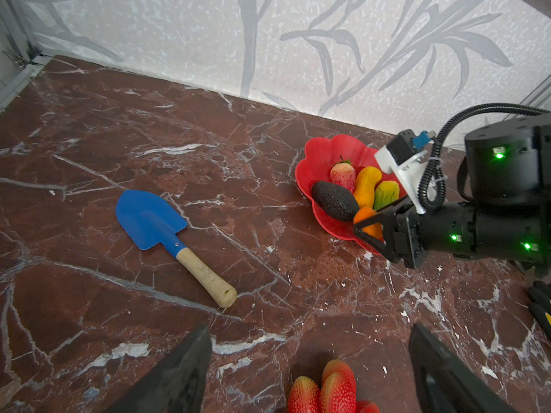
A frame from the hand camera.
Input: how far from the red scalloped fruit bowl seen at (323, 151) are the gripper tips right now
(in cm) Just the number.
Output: 40.6
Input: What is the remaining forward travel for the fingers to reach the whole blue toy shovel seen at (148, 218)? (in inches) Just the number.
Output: 8.3
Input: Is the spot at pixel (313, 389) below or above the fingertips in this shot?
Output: below
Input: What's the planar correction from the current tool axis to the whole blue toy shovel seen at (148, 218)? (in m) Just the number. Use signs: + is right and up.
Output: -0.211, -0.065
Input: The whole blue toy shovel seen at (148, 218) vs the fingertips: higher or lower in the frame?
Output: higher
